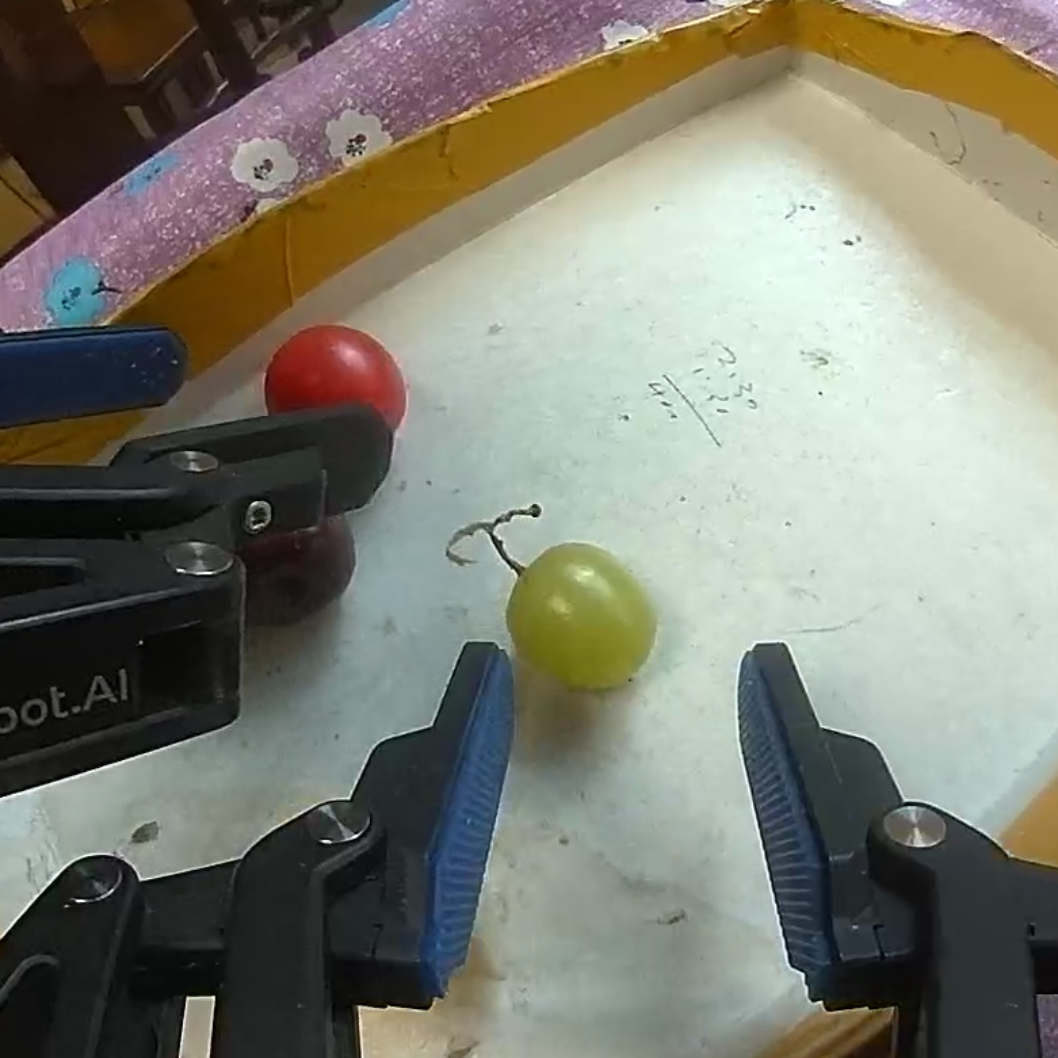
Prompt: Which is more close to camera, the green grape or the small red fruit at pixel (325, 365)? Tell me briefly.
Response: Looks like the green grape.

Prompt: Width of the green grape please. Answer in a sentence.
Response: I'd put it at 1.0 inches.

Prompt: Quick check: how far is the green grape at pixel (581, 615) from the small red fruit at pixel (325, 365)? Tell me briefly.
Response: Looks like 3.0 inches.

